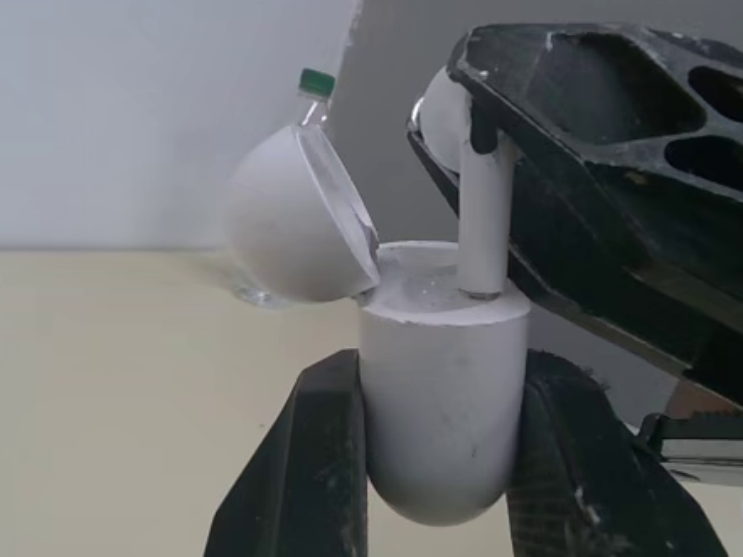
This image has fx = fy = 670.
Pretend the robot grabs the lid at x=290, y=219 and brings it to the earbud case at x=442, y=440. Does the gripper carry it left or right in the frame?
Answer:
right
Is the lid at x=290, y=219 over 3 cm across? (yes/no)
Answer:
no
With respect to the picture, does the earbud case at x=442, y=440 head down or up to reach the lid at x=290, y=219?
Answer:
up
